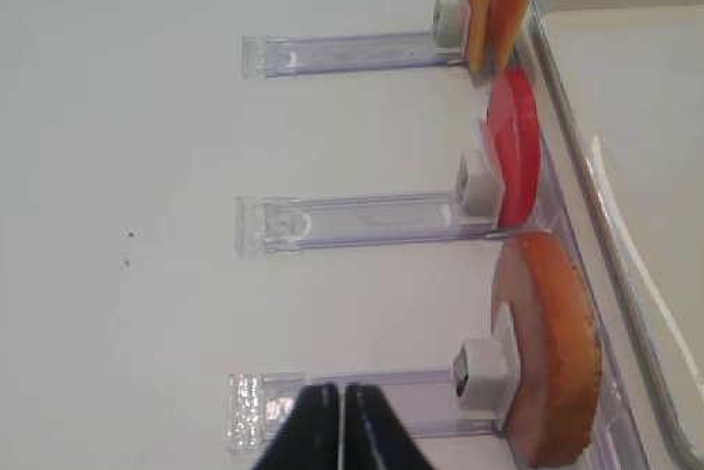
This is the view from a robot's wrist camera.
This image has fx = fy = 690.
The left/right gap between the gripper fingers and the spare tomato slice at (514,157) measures 93 millimeters to the right.
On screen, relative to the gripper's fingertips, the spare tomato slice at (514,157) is higher.
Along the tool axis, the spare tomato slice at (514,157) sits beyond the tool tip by 243 millimeters.
